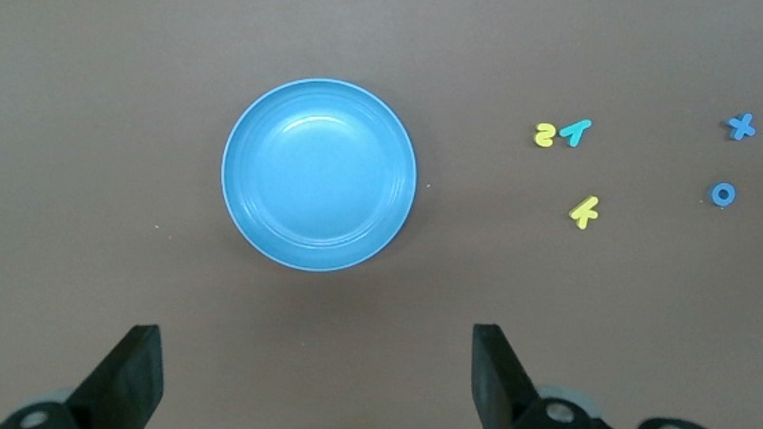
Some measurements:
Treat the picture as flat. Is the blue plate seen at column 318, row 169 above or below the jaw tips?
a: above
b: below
a
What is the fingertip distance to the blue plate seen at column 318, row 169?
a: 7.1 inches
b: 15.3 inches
b
